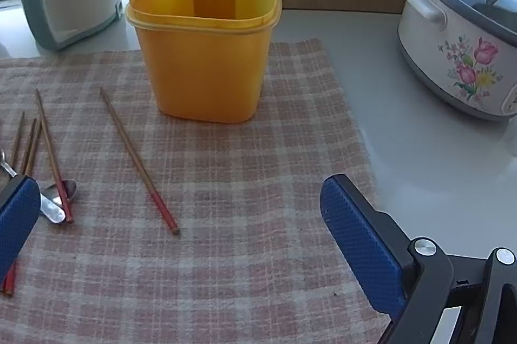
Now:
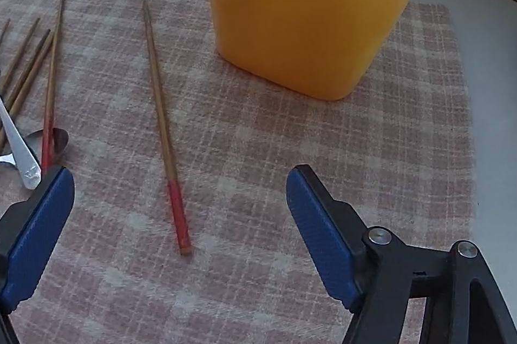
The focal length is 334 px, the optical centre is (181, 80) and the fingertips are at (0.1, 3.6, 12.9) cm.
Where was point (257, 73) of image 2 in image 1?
[191, 117]
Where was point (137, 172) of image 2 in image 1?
[129, 194]
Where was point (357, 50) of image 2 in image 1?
[247, 88]
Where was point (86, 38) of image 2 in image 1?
[65, 120]
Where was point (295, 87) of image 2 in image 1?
[216, 120]
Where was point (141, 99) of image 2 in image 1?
[117, 150]
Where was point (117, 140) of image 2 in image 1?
[109, 179]
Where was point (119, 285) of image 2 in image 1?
[139, 266]
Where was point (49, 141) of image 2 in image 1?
[63, 190]
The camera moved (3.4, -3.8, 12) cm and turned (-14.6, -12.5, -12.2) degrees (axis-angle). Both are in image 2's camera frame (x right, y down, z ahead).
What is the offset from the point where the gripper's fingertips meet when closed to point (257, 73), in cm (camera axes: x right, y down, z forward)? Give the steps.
Same point in image 1: (191, 117)
Lens distortion: small
Without the rotation = (191, 117) rotated by (14.6, 12.5, 12.2) degrees = (266, 41)
Shift in y = 41 - 73 = -32 px
Pixels from centre = 41 - 80 = -39 px
Depth = (focal length × move down - pixels from centre × move ahead) / shift = (334 × (-3.8) - (-39) × 12) / (-32) = (-1269.2 - (-468)) / (-32) = -801.2 / (-32) = 25.0 cm
Right of the camera ≈ 5.9 cm
Down from the camera ≈ -0.6 cm
From the fingertips = (right, down, depth) - fingertips = (5.9, -0.6, 25.0) - (0.1, 3.6, 12.9) = (5.8, -4.2, 12.1) cm
Would the fingertips close on that exact spot? no
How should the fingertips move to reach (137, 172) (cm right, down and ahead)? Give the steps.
Same point in image 1: (129, 194)
Lens distortion: small
Without the rotation = (129, 194) rotated by (14.6, 12.5, 12.2) degrees = (190, 99)
Shift in y = 99 - 172 = -73 px
Pixels from centre = 99 - 80 = 19 px
Depth = (focal length × move down - pixels from centre × move ahead) / shift = (334 × (-3.8) - 19 × 12) / (-73) = (-1269.2 - 228) / (-73) = -1497.2 / (-73) = 20.5 cm
Right of the camera ≈ -2.8 cm
Down from the camera ≈ 5.9 cm
From the fingertips = (right, down, depth) - fingertips = (-2.8, 5.9, 20.5) - (0.1, 3.6, 12.9) = (-2.9, 2.3, 7.6) cm
Would the fingertips close on that exact spot? no
